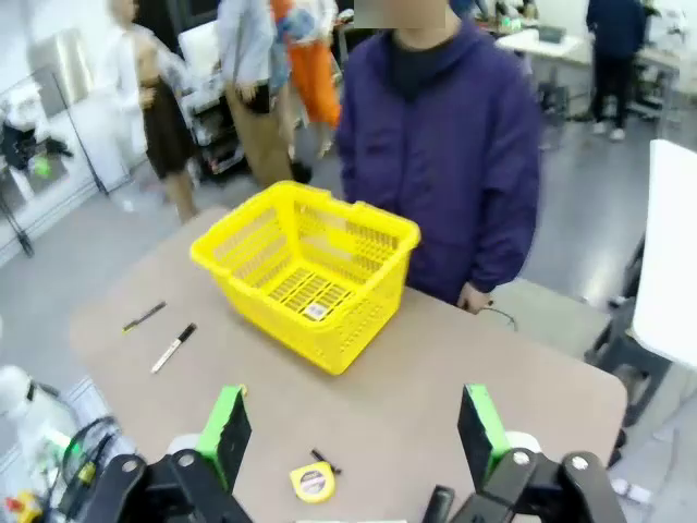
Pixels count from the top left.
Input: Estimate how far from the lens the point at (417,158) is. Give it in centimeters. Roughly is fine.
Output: About 63 cm from the camera.
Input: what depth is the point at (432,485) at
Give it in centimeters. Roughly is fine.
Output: About 51 cm from the camera.
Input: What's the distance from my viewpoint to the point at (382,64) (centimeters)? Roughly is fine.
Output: Close to 60 cm.
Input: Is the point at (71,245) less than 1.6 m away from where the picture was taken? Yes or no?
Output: no
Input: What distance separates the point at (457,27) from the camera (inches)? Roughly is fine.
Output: It's 20 in away.
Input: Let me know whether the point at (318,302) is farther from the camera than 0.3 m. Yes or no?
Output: yes
